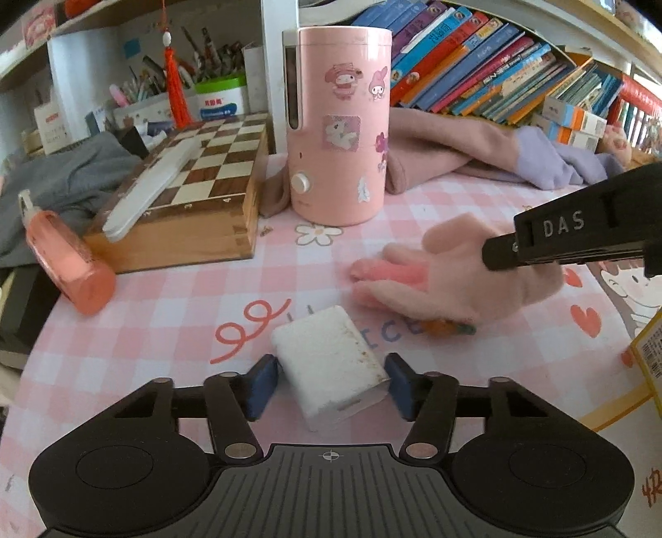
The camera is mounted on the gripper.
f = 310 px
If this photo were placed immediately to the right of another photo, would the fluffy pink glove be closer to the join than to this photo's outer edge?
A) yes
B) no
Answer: B
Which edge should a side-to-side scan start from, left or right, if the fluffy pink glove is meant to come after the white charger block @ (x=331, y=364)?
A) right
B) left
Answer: B
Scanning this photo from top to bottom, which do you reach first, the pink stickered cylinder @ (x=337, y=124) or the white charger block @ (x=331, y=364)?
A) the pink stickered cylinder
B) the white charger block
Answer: A
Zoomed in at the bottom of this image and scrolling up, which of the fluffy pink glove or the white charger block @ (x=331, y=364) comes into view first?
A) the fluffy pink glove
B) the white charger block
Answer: B
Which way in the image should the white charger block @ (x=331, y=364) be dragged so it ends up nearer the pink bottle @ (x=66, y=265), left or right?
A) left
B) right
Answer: A
